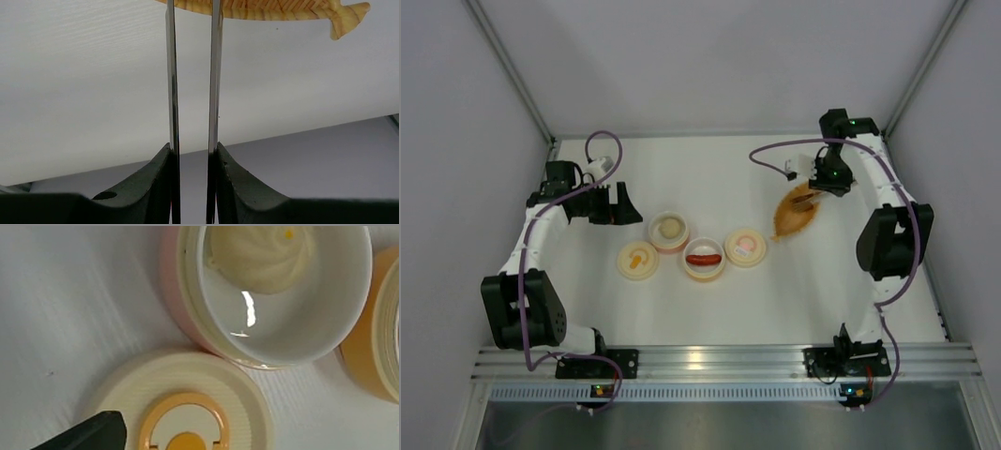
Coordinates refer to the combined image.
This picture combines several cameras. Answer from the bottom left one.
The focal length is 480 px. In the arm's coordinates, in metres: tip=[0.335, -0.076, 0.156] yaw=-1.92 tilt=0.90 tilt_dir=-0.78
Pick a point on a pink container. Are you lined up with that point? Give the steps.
Pink container: at (177, 276)
Where the gripper would land if lowered vertically: (152, 380)
Error right in the picture ~ 0.006 m
Error up in the picture ~ 0.054 m
Picture right, in the arm's axes = (cos(yaw), sin(yaw)) = (cos(-1.92), sin(-1.92)) = (-0.342, -0.940)
Picture up, in the arm's axes = (-sin(yaw), cos(yaw)) = (0.940, -0.342)
Move = error right * picture right + error up * picture up = 0.006 * (-0.342, -0.940) + 0.054 * (0.940, -0.342) = (0.049, -0.024) m
New position = tip + move = (0.335, -0.076) + (0.049, -0.024) = (0.384, -0.100) m
Length of the move = sqrt(0.049**2 + (-0.024)**2) = 0.055 m
Lined up (within 0.02 m)? 0.055 >= 0.02, so no
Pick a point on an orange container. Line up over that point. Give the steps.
Orange container: at (362, 355)
Where the gripper would land if lowered vertically: (152, 380)
Error right in the picture ~ 0.135 m
Error up in the picture ~ 0.010 m
Picture right, in the arm's axes = (cos(yaw), sin(yaw)) = (cos(-1.92), sin(-1.92)) = (-0.342, -0.940)
Picture up, in the arm's axes = (-sin(yaw), cos(yaw)) = (0.940, -0.342)
Move = error right * picture right + error up * picture up = 0.135 * (-0.342, -0.940) + 0.010 * (0.940, -0.342) = (-0.037, -0.130) m
New position = tip + move = (0.335, -0.076) + (-0.037, -0.130) = (0.298, -0.206) m
Length of the move = sqrt((-0.037)**2 + (-0.130)**2) = 0.135 m
Lined up before the move (within 0.02 m)? 0.135 >= 0.02, so no
